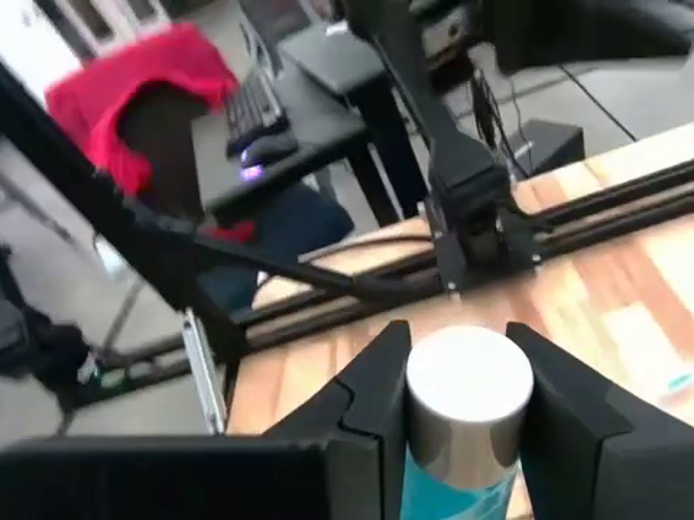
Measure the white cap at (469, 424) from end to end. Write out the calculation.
True size ≈ 2.9 cm
Edge pixels: (469, 327), (469, 488)
Apparent size = 488 − 327 = 161 px
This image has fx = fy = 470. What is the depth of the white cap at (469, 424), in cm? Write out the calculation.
Depth = focal length × true size ÷ apparent size = 470 × 2.9 ÷ 161 = 8.5 cm
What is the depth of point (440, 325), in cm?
56.4
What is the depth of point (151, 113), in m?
1.327
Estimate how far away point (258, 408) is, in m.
0.563
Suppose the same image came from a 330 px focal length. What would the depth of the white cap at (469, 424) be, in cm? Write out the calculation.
Depth = focal length × true size ÷ apparent size = 330 × 2.9 ÷ 161 = 5.9 cm
